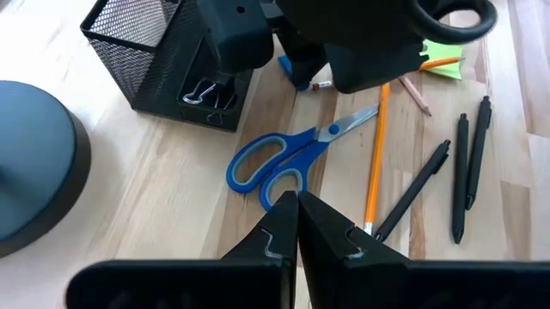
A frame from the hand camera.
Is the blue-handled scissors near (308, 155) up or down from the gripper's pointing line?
down
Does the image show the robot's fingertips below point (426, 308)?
no
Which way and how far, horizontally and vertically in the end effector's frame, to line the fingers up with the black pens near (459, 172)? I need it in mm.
right: 170 millimetres and down: 52 millimetres
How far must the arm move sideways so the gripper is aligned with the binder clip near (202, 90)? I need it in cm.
left: 8.2 centimetres
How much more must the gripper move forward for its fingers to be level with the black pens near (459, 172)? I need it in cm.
~15.6 centimetres
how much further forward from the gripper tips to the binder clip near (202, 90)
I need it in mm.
~174 millimetres
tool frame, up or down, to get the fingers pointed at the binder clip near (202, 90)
up
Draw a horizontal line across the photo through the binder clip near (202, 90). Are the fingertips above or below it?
below
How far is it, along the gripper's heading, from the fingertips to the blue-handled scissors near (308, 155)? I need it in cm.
~15.3 centimetres
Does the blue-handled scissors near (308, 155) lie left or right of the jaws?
right
